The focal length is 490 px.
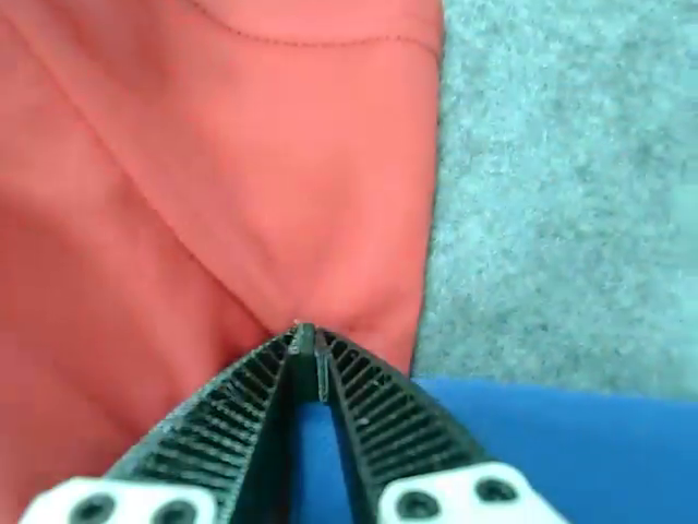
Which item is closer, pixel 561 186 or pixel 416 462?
pixel 416 462

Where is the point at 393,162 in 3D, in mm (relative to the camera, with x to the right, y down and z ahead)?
(15, -25, 131)

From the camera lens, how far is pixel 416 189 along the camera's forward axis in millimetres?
131

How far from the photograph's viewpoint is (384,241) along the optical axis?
0.126 metres

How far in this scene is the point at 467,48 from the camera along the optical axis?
138 mm

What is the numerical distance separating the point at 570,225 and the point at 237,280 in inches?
3.53

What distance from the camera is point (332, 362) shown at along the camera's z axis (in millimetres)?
110

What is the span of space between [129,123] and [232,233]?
0.038 metres

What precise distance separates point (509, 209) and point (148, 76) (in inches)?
3.99

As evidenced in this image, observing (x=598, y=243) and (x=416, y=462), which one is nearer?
(x=416, y=462)

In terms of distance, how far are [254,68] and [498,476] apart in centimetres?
11.0

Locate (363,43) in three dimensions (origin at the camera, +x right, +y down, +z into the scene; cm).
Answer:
(0.7, -5.7, 13.3)

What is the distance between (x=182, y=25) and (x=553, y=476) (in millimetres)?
149

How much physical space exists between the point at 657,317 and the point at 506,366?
0.042 m

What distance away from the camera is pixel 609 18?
0.138 metres

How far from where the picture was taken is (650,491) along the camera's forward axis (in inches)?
4.82

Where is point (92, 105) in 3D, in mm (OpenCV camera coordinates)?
(-62, -39, 126)

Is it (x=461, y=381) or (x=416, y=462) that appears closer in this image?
(x=416, y=462)

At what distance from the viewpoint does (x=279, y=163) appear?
129mm

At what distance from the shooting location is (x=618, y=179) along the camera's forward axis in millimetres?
134

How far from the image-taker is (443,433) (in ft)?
0.286
